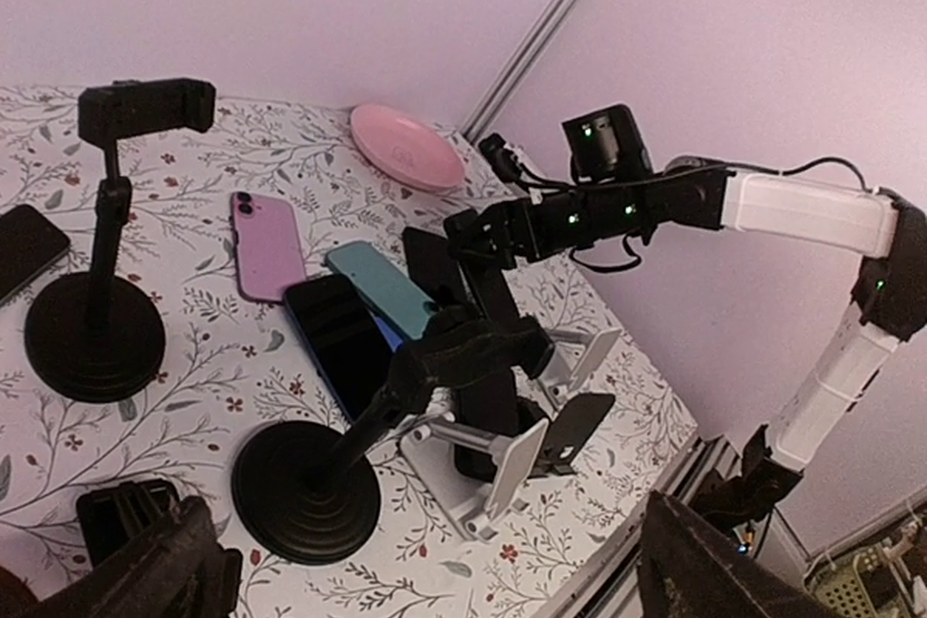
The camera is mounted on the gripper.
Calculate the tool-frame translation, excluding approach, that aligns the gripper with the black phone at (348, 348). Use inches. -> left 2.8 in; down 6.9 in
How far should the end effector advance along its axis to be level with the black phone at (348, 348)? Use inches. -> approx. 12.5 in
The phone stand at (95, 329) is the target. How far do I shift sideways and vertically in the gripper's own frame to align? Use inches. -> left 9.5 in; down 3.8 in
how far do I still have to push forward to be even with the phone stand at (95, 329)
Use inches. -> approx. 8.3 in
